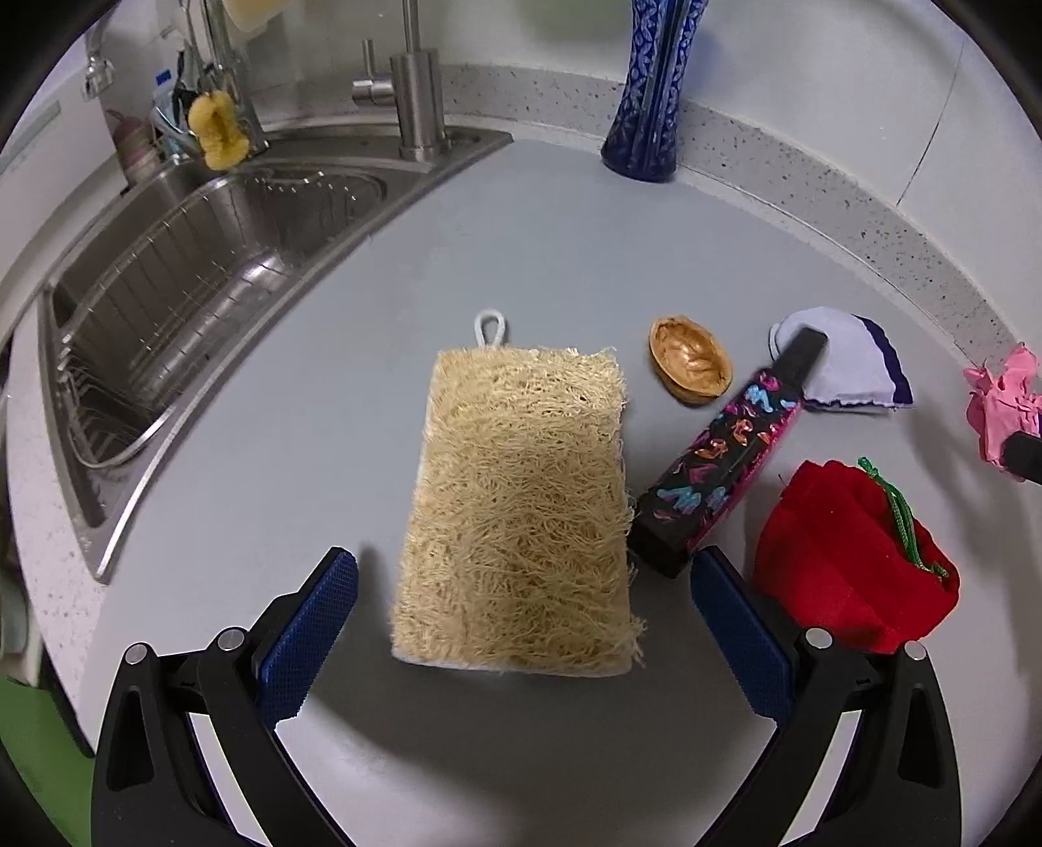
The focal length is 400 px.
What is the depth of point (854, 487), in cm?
8.6
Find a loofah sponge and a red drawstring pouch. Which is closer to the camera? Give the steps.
Loofah sponge: at (521, 509), depth ≈ 10.5 cm
Red drawstring pouch: at (854, 561), depth ≈ 7.6 cm
Compare the depths: 7.6 < 10.5
Closer: red drawstring pouch
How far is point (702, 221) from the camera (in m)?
0.210
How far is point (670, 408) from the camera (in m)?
0.145
